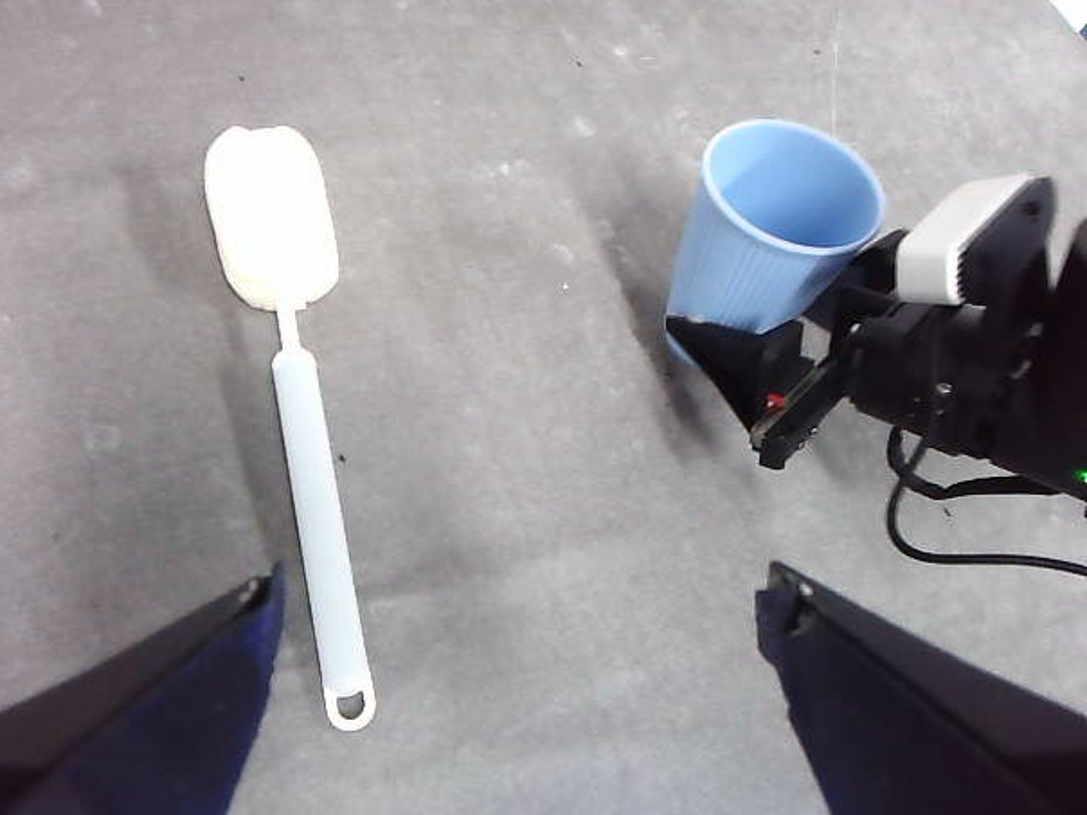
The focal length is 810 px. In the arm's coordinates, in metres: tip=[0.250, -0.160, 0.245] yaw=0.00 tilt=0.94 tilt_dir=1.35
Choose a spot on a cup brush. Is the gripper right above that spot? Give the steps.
Cup brush: pixel (297, 409)
Where the gripper would land: (350, 811)
Offset right in the picture ~ -0.043 m
Offset up in the picture ~ 0.155 m
Picture right, in the arm's axes = (cos(yaw), sin(yaw)) = (cos(0.00), sin(0.00)) = (1.000, 0.000)
Picture up, in the arm's axes = (-sin(yaw), cos(yaw)) = (0.000, 1.000)
Move = offset right * picture right + offset up * picture up = -0.043 * (1.000, 0.000) + 0.155 * (0.000, 1.000) = (-0.043, 0.155) m
Target = tip + move = (0.250, -0.160) + (-0.043, 0.155) = (0.207, -0.005) m
Length of the move = sqrt((-0.043)**2 + 0.155**2) = 0.161 m
Lined up (within 0.02 m)? 0.161 >= 0.02, so no
